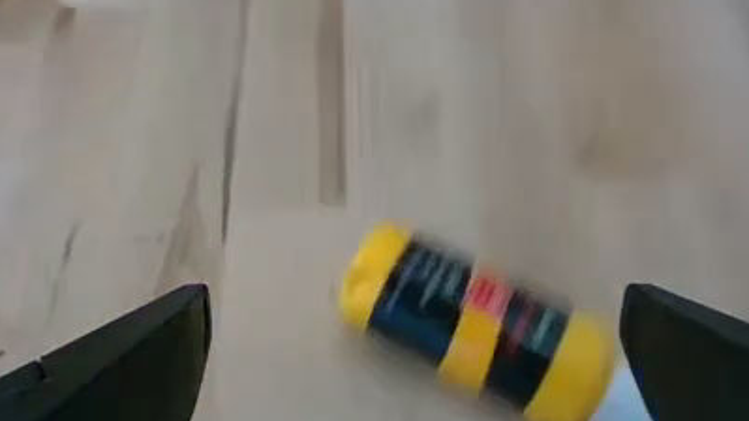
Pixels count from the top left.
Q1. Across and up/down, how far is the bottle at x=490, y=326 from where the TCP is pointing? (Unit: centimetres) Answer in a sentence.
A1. Shift 2.6 cm right and 3.7 cm down.

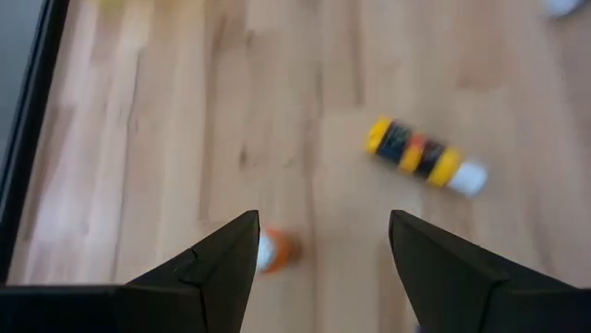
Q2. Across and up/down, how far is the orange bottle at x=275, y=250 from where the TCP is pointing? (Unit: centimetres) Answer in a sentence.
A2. Shift 2.6 cm left and 6.7 cm down.

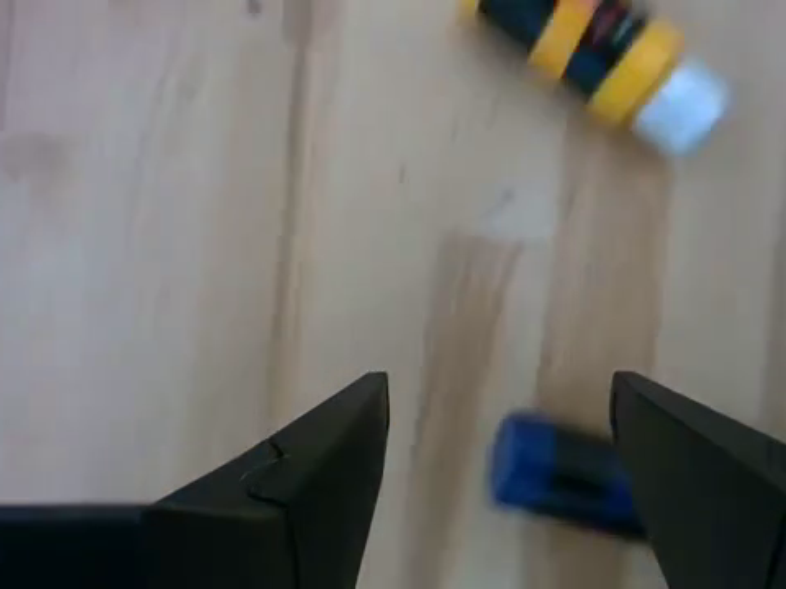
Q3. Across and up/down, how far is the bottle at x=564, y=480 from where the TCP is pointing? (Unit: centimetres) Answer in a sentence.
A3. Shift 2.5 cm right and 5.8 cm down.

